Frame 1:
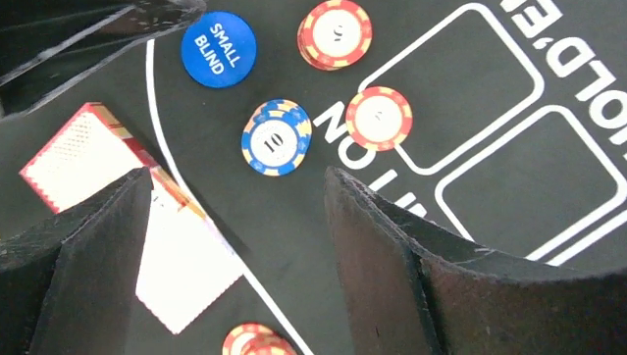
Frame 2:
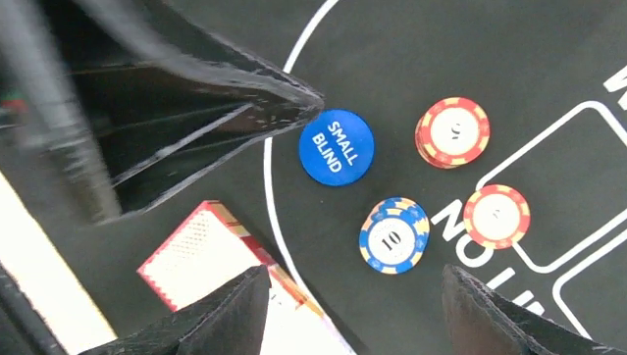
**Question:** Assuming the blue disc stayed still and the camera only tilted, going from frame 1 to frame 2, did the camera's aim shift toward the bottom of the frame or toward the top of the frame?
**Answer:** Toward the top of the frame

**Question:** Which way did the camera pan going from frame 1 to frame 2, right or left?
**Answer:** Left

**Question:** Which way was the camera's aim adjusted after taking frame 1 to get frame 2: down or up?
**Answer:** Up

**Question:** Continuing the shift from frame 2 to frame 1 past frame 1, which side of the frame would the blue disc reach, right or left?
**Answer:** Left

